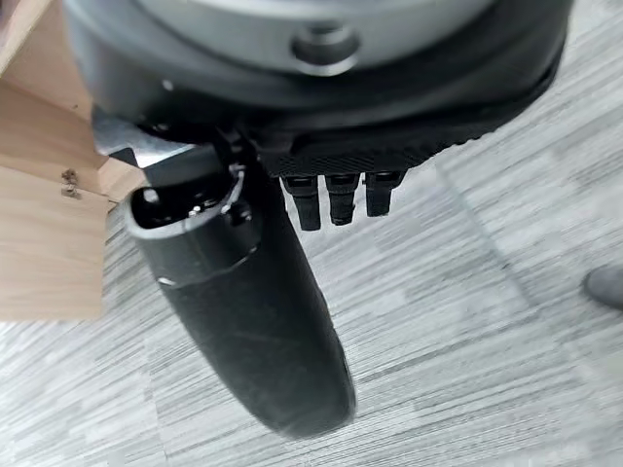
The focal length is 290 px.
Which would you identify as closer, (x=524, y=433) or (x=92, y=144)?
(x=524, y=433)

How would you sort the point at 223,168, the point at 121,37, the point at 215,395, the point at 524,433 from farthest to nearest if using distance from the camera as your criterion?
1. the point at 215,395
2. the point at 524,433
3. the point at 223,168
4. the point at 121,37

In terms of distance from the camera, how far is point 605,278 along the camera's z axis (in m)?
0.44

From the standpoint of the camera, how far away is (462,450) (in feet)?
1.61

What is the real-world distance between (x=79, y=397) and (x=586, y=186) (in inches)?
63.15

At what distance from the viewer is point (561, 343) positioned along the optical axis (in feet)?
1.49

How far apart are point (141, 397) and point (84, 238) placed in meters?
0.54

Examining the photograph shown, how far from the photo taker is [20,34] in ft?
1.92

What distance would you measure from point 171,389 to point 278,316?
3.196 feet

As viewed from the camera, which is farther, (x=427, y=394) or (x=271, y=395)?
(x=427, y=394)

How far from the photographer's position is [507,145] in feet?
1.75

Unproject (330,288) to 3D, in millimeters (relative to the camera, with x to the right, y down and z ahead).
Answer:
(45, 102, 659)

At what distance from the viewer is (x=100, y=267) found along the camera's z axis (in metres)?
0.97

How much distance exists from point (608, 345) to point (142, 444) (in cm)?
115.1

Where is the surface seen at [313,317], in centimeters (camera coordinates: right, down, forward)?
(0.1, 2.3, 9.0)

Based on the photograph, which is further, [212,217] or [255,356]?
[255,356]

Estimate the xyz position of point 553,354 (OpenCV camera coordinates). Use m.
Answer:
(0.377, 0.174, 0.457)

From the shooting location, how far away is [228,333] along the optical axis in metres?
0.08

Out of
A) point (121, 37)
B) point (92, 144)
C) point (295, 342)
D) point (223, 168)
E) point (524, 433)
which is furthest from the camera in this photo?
point (92, 144)

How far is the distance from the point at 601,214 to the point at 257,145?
1.999 ft

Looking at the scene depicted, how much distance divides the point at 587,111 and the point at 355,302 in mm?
519

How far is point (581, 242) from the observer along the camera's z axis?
0.46m

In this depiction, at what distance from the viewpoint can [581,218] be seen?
46.8 cm
